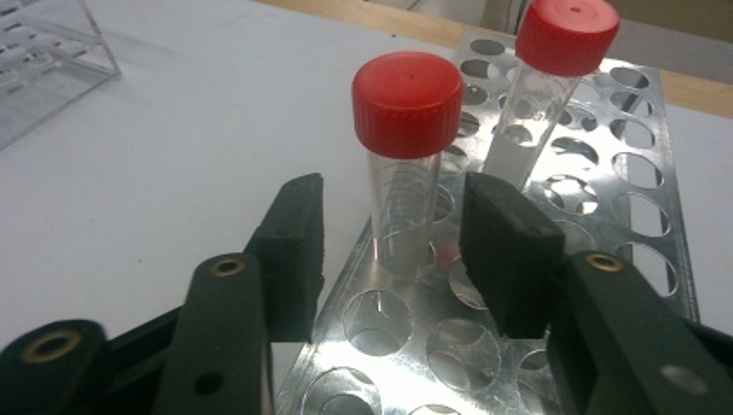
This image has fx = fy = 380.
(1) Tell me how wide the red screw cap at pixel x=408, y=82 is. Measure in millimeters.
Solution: Something like 19 mm.
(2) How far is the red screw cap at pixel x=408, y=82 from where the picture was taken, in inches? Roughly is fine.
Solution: It's roughly 3 in from the lens.
